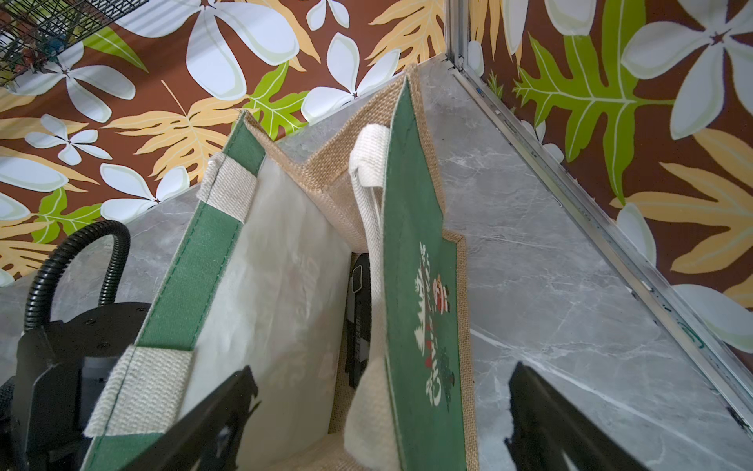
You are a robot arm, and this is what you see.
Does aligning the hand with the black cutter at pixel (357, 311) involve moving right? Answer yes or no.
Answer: no
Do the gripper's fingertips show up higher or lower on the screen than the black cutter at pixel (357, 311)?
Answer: lower
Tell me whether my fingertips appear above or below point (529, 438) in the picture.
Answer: above
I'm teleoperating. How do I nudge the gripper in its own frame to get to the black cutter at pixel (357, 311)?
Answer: 2.4 centimeters to the left; 14.2 centimeters down; 19.7 centimeters forward
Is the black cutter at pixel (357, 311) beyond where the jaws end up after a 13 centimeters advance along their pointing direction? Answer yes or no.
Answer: yes
